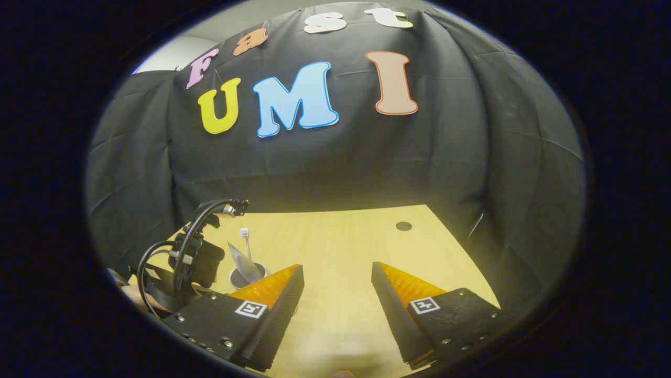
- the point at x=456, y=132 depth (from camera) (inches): 18.5
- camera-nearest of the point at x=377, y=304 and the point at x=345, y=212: point at x=377, y=304
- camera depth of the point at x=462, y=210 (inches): 22.8
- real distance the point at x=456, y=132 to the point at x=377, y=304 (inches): 26.0
